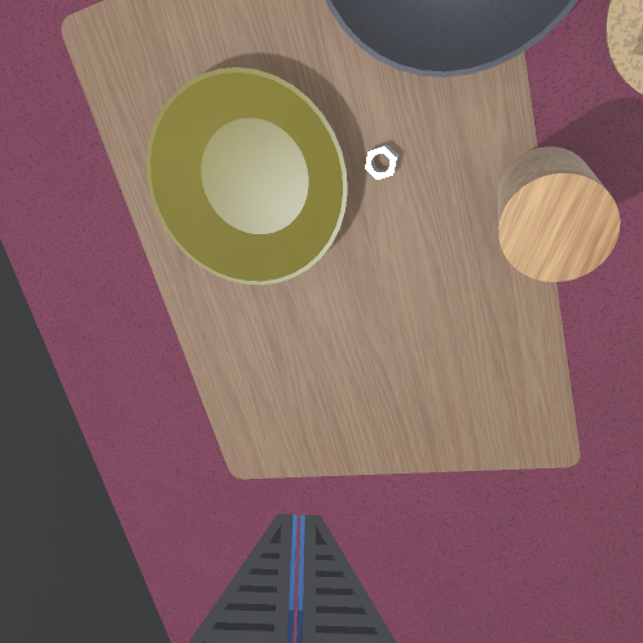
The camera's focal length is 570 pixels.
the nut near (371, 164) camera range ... 377 mm
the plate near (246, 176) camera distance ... 409 mm
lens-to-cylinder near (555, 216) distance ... 285 mm
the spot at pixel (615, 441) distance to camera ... 423 mm
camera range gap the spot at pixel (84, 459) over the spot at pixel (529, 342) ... 382 mm
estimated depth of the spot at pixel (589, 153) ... 348 mm
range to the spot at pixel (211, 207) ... 426 mm
